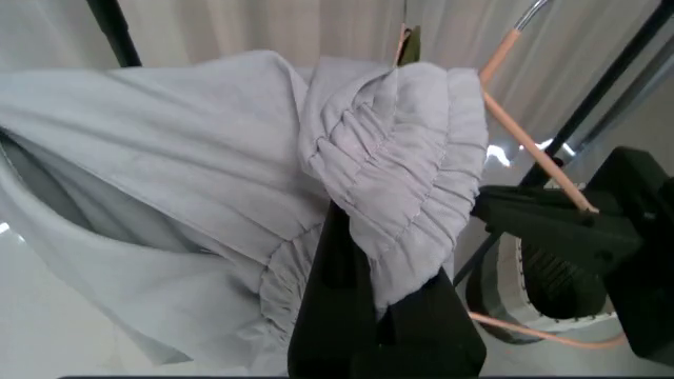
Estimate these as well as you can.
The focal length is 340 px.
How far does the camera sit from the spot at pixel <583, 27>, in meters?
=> 1.25 metres
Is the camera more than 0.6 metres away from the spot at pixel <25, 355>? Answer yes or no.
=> Yes
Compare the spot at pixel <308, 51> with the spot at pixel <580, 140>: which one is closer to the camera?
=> The spot at pixel <308, 51>
